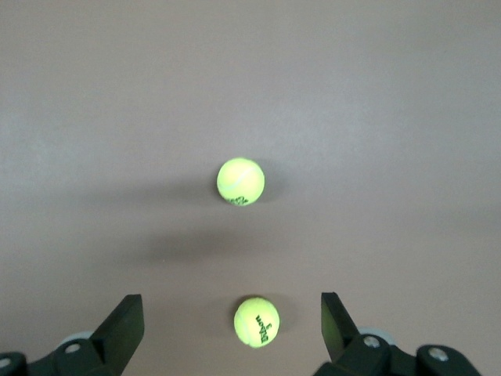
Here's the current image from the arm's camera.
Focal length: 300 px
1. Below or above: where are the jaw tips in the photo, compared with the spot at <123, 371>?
above
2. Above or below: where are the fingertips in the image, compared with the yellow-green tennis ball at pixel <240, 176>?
below
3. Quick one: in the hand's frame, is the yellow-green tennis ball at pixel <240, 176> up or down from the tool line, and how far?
up 4.7 cm
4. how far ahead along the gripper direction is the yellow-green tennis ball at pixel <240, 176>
25.7 cm
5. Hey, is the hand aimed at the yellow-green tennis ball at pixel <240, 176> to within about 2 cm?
no
